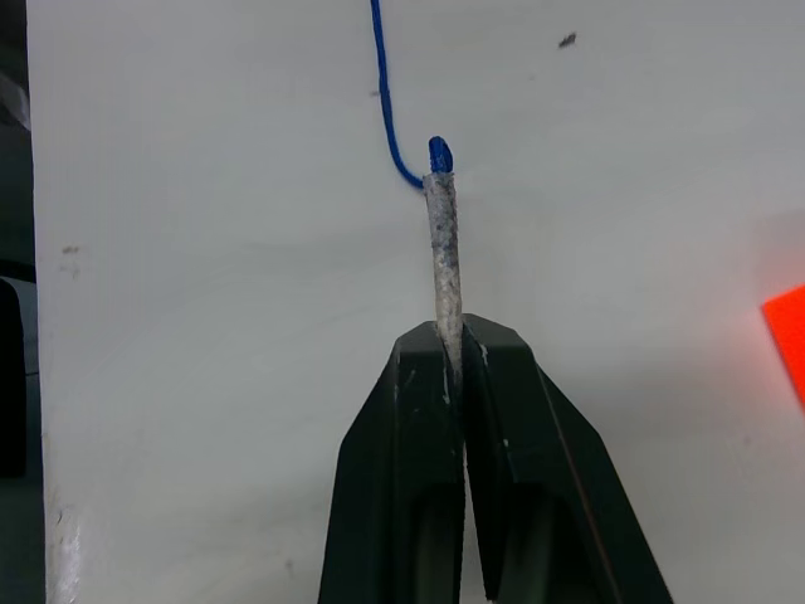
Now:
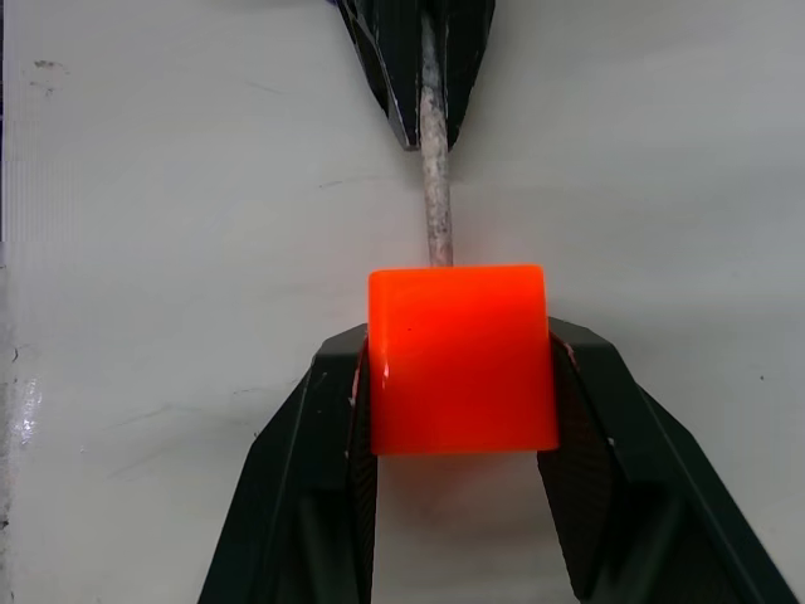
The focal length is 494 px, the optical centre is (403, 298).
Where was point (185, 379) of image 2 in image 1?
[215, 517]
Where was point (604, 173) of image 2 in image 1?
[559, 276]
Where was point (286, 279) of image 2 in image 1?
[295, 412]
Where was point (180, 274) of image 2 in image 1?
[201, 420]
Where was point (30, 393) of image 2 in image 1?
[75, 550]
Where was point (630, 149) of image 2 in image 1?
[578, 252]
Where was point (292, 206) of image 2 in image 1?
[293, 346]
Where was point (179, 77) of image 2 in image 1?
[184, 245]
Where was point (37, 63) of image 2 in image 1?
[64, 250]
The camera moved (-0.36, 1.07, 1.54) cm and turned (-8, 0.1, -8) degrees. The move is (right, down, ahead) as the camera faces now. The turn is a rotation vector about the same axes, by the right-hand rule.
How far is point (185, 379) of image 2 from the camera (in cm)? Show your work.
In image 1: (215, 517)
Lens distortion: small
Without the rotation = (215, 517) rotated by (8, -0.1, 8) degrees = (200, 413)
Disparity in y = 413 − 379 = 34 px
Pixels from centre = 413 − 298 = 115 px
Depth = (focal length × move down − pixels from centre × move ahead) ÷ disparity = (494 × 1.07 − 115 × 1.54) ÷ 34 = (528.58 − 177.1) ÷ 34 = 351.48 ÷ 34 = 10.3 cm
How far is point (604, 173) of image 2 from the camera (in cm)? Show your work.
In image 1: (559, 276)
Lens distortion: small
Without the rotation = (559, 276) rotated by (8, -0.1, 8) degrees = (566, 229)
Disparity in y = 229 − 173 = 56 px
Pixels from centre = 229 − 298 = -69 px
Depth = (focal length × move down − pixels from centre × move ahead) ÷ disparity = (494 × 1.07 − (-69) × 1.54) ÷ 56 = (528.58 − (-106.26)) ÷ 56 = 634.84 ÷ 56 = 11.3 cm
